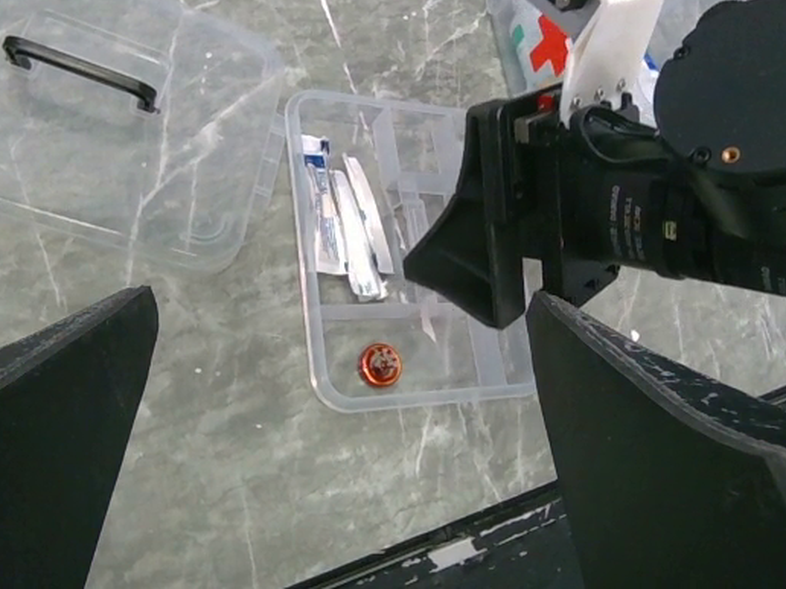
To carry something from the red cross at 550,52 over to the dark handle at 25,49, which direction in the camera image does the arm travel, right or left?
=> left
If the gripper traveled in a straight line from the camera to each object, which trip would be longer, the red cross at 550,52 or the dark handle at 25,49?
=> the red cross
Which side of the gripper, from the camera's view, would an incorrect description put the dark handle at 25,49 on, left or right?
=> right
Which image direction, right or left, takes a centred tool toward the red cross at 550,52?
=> right
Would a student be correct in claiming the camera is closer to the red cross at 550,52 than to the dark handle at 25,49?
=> no
